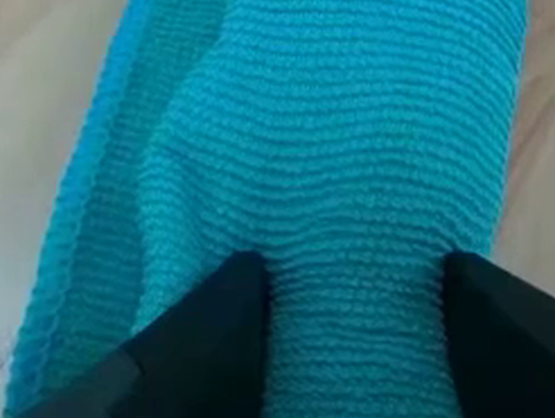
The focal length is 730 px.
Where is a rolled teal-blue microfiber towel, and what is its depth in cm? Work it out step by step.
Location: (341, 86)
Edges: (85, 124), (503, 163)
Span in pixels = sqrt((503 - 85)**2 + (163 - 124)**2) = 420 px
Real span ~ 6.8 cm
Depth = focal length * real span / span in pixels = 730 * 6.8 / 420 = 11.8 cm
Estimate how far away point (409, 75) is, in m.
0.117
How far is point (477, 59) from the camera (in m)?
0.121
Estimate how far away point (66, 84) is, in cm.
12.0
